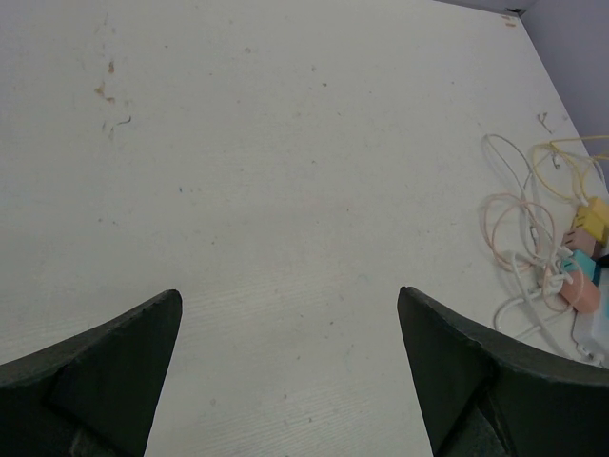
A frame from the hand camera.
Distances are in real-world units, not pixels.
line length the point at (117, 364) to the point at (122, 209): 28.0 cm.
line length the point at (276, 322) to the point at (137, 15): 38.2 cm.
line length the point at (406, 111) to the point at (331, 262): 27.4 cm.
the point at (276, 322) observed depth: 36.1 cm.
